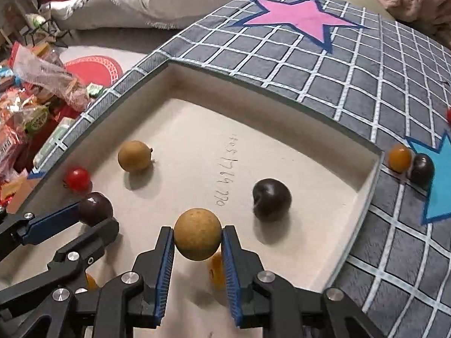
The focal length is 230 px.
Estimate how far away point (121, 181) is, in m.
0.184
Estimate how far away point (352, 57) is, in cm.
21.3
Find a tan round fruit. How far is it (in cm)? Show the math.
Position in the image: (197, 233)
Opposite edges: (197, 208), (197, 260)
Apparent span = 260 − 208 = 52 px
Physical span ≈ 2.7 cm
Depth = focal length × physical span / apparent span = 230 × 2.7 / 52 = 11.9 cm
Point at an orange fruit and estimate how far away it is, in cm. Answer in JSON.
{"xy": [216, 270], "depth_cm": 12.9}
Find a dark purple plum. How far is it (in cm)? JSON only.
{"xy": [95, 207], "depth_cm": 14.9}
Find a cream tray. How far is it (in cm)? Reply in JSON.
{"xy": [277, 114], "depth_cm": 16.6}
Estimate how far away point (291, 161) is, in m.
0.163
